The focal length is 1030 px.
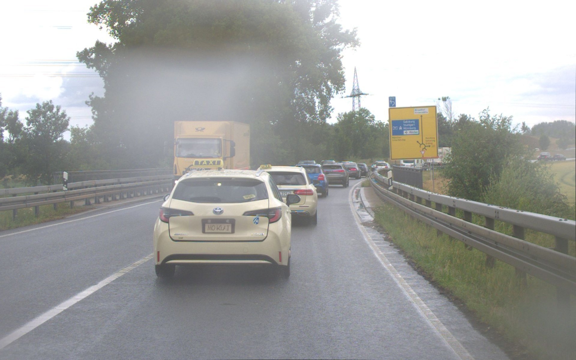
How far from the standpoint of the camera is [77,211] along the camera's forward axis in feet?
101

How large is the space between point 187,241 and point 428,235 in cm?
852

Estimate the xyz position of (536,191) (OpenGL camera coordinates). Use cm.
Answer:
(654, -40, -2687)

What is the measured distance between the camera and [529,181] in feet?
82.1

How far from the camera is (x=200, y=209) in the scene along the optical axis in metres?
12.4

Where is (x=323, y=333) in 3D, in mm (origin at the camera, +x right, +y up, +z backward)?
(330, -1392, -9166)

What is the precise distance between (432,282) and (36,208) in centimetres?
1709

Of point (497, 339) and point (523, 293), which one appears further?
point (523, 293)

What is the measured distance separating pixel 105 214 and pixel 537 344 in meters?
22.6

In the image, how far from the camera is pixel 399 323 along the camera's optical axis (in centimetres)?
978

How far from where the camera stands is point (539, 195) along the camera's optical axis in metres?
27.3

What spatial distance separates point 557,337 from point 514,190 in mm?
16100

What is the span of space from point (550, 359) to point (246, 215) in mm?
5516

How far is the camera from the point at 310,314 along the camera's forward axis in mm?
10276

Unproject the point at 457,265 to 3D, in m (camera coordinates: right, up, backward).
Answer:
(2.37, -1.22, -14.19)

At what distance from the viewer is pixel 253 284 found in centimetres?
1278

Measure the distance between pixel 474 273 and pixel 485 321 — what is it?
3210mm

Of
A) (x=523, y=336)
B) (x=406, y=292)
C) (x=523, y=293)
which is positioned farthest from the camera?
(x=406, y=292)

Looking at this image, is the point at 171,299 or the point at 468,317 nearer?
the point at 468,317

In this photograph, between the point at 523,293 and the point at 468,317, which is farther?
the point at 523,293

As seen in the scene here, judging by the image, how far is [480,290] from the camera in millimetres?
11618

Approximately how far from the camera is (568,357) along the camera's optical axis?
7.84 metres

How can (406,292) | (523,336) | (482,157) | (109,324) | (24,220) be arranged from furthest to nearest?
(482,157) > (24,220) > (406,292) > (109,324) > (523,336)
